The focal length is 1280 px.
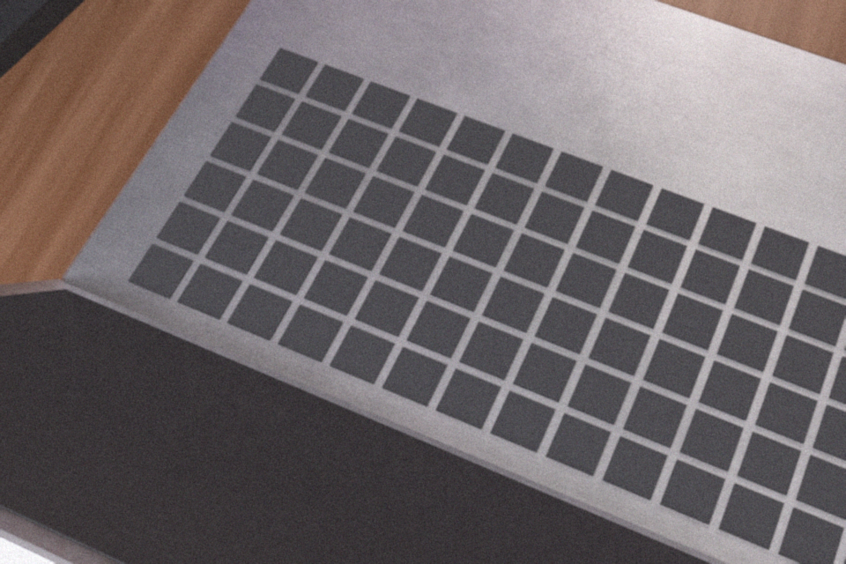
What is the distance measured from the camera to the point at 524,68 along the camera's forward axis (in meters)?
0.48

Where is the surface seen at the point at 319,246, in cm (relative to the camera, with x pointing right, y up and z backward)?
(-3.6, 1.2, -43.9)

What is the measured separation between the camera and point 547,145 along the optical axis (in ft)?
1.52

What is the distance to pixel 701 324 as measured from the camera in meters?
0.42

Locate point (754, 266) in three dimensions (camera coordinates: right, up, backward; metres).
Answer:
(0.114, 0.005, -0.438)

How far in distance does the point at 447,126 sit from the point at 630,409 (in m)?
0.12

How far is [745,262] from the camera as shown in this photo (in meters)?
0.44

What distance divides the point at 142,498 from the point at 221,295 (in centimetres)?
16.7

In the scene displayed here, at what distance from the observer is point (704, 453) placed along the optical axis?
0.40 m

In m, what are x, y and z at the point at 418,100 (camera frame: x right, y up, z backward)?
(-0.002, 0.067, -0.470)

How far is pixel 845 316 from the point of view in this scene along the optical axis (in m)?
0.43

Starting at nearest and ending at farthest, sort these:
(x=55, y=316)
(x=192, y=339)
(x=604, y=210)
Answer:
(x=55, y=316)
(x=192, y=339)
(x=604, y=210)

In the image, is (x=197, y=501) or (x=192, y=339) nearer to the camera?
(x=197, y=501)

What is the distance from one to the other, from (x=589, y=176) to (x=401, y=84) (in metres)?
0.08

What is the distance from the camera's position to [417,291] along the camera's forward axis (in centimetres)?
43.2

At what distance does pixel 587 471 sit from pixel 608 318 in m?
0.06

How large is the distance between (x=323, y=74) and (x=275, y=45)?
24 mm

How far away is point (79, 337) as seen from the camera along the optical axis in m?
0.37

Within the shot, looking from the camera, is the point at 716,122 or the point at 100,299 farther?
the point at 716,122

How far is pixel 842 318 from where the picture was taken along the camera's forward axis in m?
0.43

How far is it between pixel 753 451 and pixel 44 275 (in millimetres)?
247

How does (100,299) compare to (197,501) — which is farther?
(100,299)

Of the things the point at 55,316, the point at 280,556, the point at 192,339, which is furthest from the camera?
the point at 192,339
